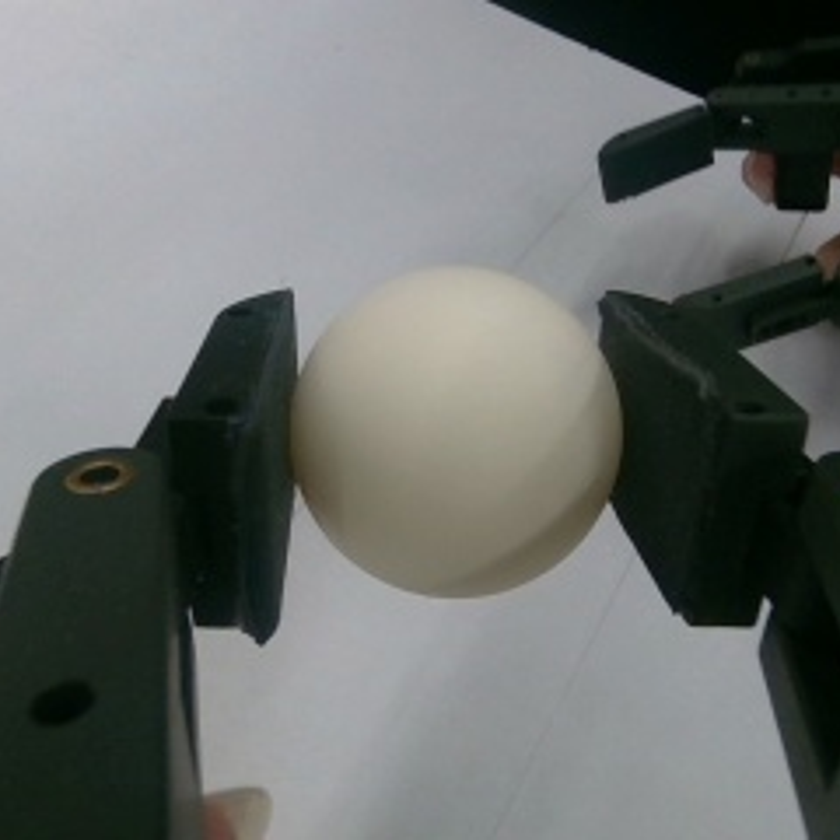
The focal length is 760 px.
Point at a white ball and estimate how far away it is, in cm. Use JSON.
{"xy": [456, 404], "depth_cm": 9.2}
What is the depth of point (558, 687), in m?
0.209
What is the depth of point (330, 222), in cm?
31.0
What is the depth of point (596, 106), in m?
0.402
